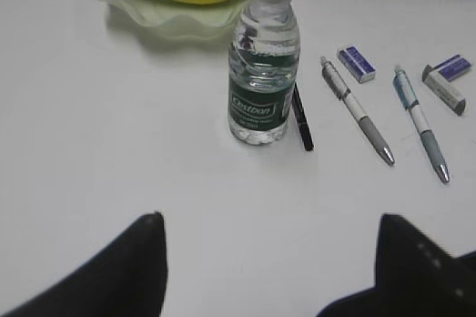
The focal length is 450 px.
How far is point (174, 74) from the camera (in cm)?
47.4
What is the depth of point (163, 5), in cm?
53.9
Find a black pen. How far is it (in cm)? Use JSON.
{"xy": [298, 106], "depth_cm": 44.6}
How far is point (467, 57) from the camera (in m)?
0.519
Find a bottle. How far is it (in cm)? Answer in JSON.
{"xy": [265, 46], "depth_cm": 33.4}
